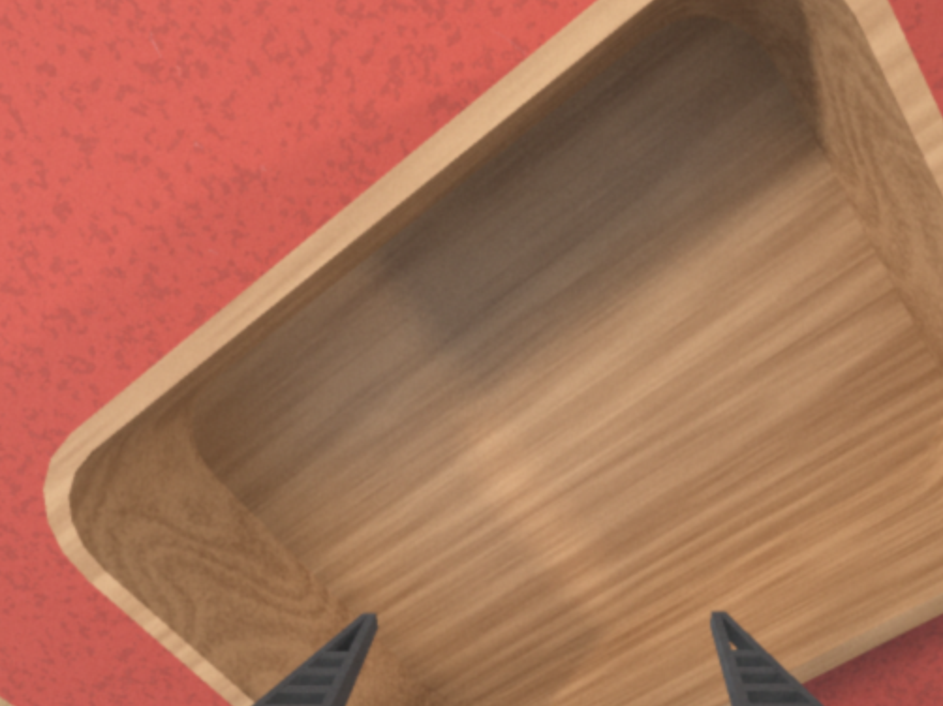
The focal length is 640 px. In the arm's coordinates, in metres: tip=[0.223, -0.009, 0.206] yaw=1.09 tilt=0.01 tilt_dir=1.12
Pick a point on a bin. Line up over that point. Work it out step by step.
Bin: pixel (598, 406)
Where the gripper would land: (557, 422)
Offset right in the image ~ 0.016 m
Offset up in the image ~ 0.006 m
Image right, in the arm's axes = (cos(yaw), sin(yaw)) = (cos(1.09), sin(1.09)) = (0.462, 0.887)
Image up, in the arm's axes = (-sin(yaw), cos(yaw)) = (-0.887, 0.462)
Move = offset right * image right + offset up * image up = 0.016 * (0.462, 0.887) + 0.006 * (-0.887, 0.462) = (0.002, 0.017) m
Goal = tip + move = (0.223, -0.009) + (0.002, 0.017) = (0.225, 0.008) m
Distance to move = sqrt(0.002**2 + 0.017**2) = 0.017 m
Lined up before moving (within 0.02 m)? 0.017 < 0.02, so yes
